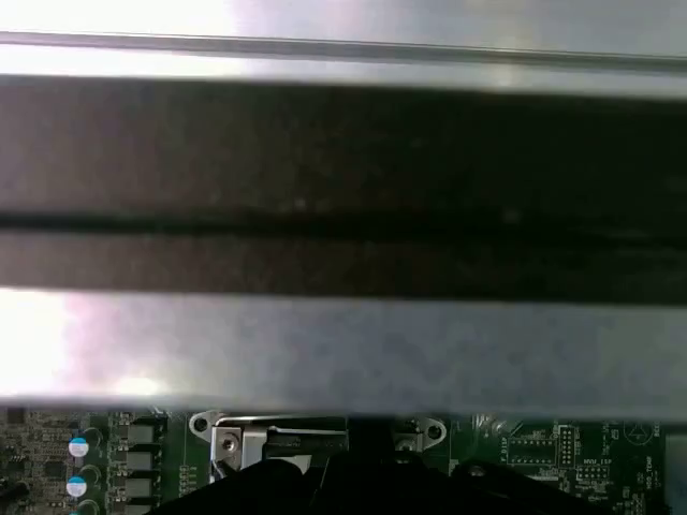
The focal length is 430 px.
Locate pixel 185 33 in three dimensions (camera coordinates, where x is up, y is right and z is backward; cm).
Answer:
(10.6, -7.2, -19.4)

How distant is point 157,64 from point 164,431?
162 mm

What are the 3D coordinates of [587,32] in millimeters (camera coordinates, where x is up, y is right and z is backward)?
(107, 114, -196)

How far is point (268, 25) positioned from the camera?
0.637 feet

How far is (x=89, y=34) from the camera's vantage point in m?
0.192

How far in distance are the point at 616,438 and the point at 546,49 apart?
17.4cm

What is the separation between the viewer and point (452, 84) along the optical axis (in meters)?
0.198

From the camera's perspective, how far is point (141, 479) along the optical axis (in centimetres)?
16.4

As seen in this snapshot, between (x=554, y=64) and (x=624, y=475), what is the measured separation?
0.603 feet

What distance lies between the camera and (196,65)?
19.5 cm

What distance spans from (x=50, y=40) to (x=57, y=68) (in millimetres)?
12

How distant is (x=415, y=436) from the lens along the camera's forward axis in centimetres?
17.1

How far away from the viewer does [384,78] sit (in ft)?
0.645

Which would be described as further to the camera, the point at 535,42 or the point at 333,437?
the point at 535,42

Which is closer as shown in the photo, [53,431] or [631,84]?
[53,431]

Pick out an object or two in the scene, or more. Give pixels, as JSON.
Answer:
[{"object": "case wall", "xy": [344, 354]}]

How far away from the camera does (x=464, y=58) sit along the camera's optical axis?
196 mm
